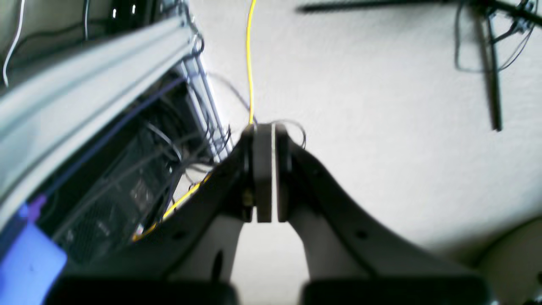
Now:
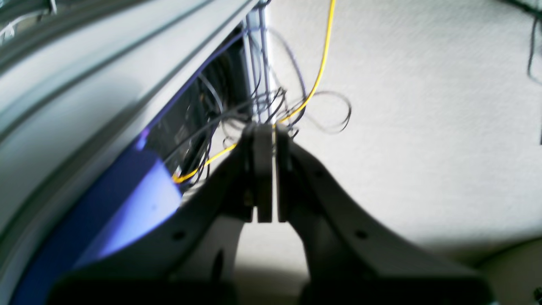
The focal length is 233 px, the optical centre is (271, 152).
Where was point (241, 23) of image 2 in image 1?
[179, 69]
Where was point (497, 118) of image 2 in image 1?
[442, 114]
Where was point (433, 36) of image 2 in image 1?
[358, 53]
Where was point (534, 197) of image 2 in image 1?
[506, 180]
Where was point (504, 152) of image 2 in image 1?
[461, 143]
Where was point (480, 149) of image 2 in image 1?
[438, 145]
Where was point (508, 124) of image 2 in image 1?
[454, 117]
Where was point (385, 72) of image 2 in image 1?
[326, 92]
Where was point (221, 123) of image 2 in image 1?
[186, 169]
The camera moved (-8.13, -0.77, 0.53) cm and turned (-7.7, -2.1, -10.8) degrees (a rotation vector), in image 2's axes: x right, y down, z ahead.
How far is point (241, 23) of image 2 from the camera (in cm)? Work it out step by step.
Same point in image 1: (179, 69)
Lens distortion: small
Without the rotation = (179, 69) rotated by (7.7, 2.1, 10.8) degrees = (204, 17)
Shift in x = 204 - 241 = -37 px
Pixels from centre = 204 - 271 = -67 px
Depth = (focal length * move right - pixels from centre * move ahead) / shift = (233 * (-8.13) - (-67) * 0.53) / (-37) = (-1894.29 - (-35.51)) / (-37) = -1858.78 / (-37) = 50.2 cm
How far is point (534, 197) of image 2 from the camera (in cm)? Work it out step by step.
Same point in image 1: (506, 180)
Lens distortion: too large to triangulate
Estimated depth ~ 81.9 cm
